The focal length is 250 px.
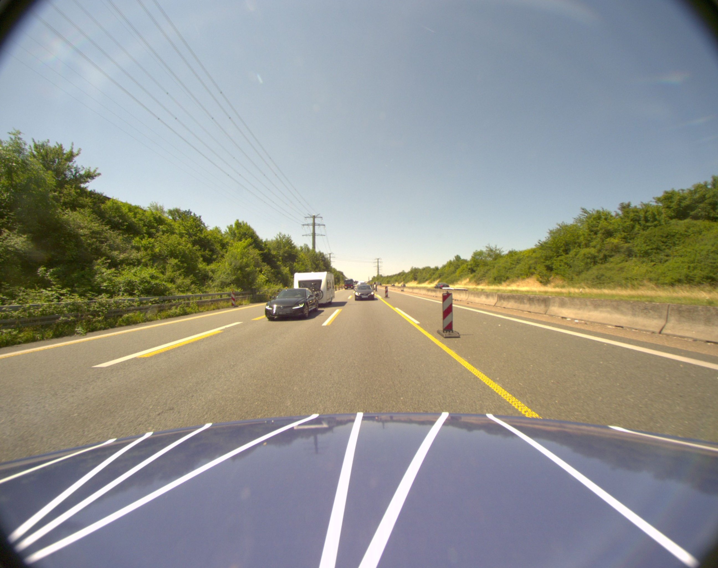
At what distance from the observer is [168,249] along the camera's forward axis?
19797 mm

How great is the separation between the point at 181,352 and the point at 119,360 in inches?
47.7

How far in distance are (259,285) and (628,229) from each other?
152 ft

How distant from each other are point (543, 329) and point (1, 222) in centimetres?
2417

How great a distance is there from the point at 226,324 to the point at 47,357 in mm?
5379

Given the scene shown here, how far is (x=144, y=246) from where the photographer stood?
17824 millimetres

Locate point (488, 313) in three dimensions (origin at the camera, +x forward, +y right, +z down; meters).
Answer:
(12.35, 6.28, 1.29)

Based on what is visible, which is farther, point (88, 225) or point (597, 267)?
point (597, 267)

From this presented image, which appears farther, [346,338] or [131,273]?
[131,273]

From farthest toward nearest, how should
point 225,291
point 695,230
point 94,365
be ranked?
1. point 695,230
2. point 225,291
3. point 94,365

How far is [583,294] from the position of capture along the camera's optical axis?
28.0m

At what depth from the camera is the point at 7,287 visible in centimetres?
1014

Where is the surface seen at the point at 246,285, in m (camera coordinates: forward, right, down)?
(25.41, -11.53, -0.14)

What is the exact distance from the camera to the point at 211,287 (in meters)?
22.5

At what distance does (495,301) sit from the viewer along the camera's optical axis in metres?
14.7

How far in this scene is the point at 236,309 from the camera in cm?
1903

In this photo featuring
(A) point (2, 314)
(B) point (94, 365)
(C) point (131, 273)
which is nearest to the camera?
(B) point (94, 365)

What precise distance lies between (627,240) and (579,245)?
7333 millimetres

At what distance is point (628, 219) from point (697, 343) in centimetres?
3803

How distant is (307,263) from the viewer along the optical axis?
6410 cm

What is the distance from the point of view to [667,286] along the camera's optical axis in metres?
23.7

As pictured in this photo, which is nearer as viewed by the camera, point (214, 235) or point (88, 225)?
point (88, 225)

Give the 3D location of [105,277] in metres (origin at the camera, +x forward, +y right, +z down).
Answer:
(12.62, -12.75, -0.48)
